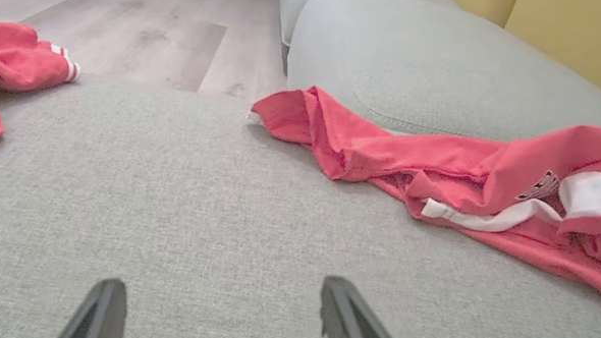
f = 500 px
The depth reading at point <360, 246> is 29 cm.
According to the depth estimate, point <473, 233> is 32 cm from the camera.
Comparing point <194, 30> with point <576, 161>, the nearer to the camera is point <576, 161>.
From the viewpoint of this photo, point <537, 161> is 33 cm away.
